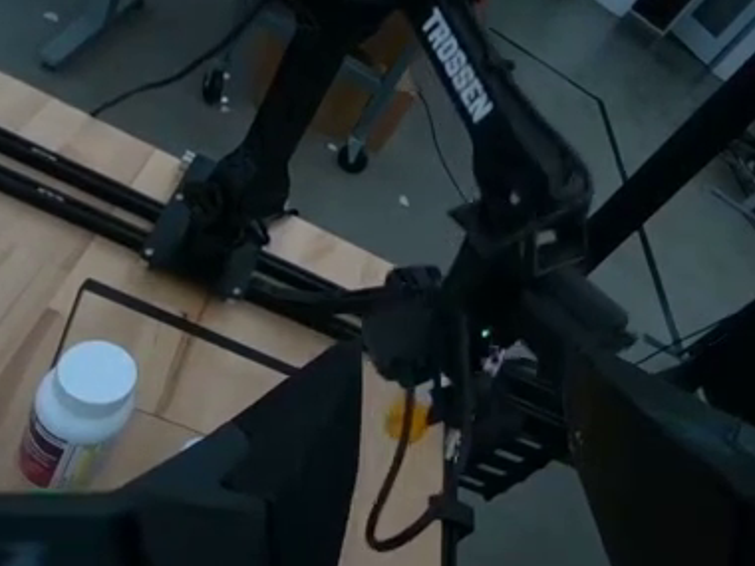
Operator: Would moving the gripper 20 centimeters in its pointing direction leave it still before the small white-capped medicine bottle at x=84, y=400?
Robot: yes
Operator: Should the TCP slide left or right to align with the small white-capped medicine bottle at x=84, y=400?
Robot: left
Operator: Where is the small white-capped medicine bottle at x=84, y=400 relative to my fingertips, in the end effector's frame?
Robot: 23.1 centimeters left, 17.6 centimeters down, 27.3 centimeters forward
